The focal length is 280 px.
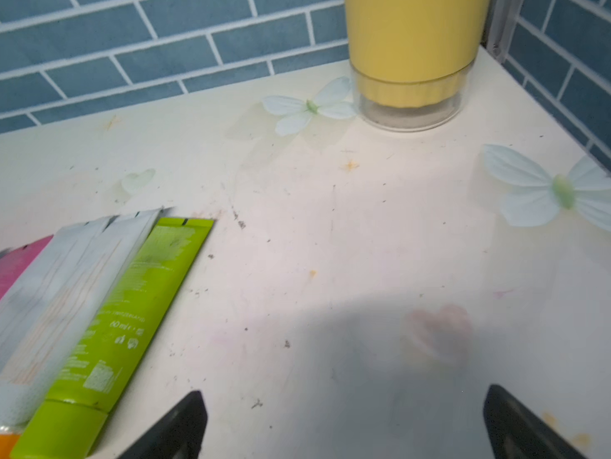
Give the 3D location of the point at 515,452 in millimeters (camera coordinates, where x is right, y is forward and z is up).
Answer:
(59, 71, -58)

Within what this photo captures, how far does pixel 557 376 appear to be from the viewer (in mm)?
129

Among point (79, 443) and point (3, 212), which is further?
point (3, 212)

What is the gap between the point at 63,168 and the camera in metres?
0.351

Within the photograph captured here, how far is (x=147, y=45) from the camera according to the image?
1.231ft

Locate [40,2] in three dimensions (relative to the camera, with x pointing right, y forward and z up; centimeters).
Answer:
(-29.0, 34.7, 23.3)

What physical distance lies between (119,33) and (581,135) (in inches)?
21.24

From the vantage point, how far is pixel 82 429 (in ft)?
0.489

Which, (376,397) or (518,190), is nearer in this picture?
(376,397)

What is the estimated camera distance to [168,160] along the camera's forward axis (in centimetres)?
31.7

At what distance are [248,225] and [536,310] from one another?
20.4 centimetres

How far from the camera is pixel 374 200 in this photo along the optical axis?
222mm

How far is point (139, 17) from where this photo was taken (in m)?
0.354

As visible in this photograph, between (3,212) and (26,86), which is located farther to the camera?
(26,86)

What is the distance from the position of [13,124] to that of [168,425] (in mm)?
553

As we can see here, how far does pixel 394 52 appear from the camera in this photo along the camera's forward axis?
209 mm

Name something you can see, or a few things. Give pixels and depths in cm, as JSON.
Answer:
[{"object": "green tube", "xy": [142, 317], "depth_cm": 18.3}]

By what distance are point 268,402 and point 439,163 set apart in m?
0.209
